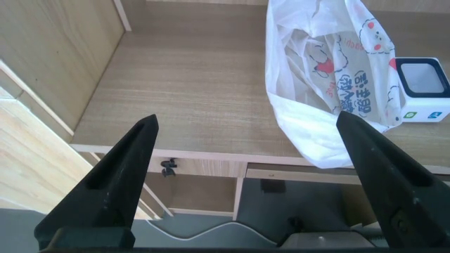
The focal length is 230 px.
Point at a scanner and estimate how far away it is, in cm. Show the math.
Pixel: (422, 88)
Edges: (422, 57), (422, 121)
Size in the image = 121 − 57 = 64 px
Physical size ≈ 12.4 cm
Depth = focal length × physical size / size in the image = 230 × 12.4 / 64 = 44.6 cm
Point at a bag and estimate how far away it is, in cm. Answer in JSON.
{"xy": [330, 77], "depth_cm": 49.8}
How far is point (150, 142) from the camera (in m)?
0.120
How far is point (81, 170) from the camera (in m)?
0.519
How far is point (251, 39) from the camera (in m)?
0.574
